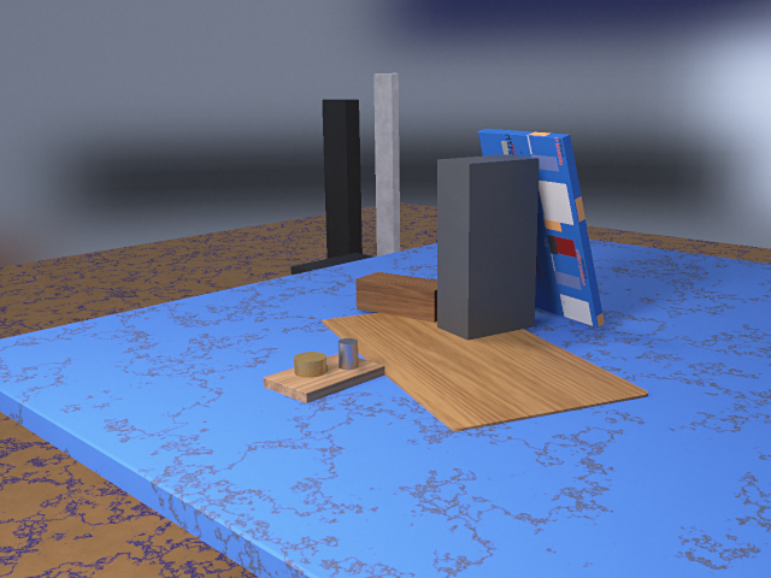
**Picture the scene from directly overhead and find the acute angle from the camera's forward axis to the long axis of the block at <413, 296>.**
approx. 55°

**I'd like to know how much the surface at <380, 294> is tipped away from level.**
approx. 90°

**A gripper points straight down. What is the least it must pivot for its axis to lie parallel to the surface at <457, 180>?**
approx. 0°

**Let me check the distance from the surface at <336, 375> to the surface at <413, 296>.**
approx. 240mm

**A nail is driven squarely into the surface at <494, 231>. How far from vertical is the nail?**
approx. 90°

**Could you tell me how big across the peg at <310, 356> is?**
approx. 33mm

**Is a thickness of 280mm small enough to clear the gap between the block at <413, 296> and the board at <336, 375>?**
no

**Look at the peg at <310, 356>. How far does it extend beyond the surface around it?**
approx. 16mm

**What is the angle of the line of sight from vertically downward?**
approx. 76°

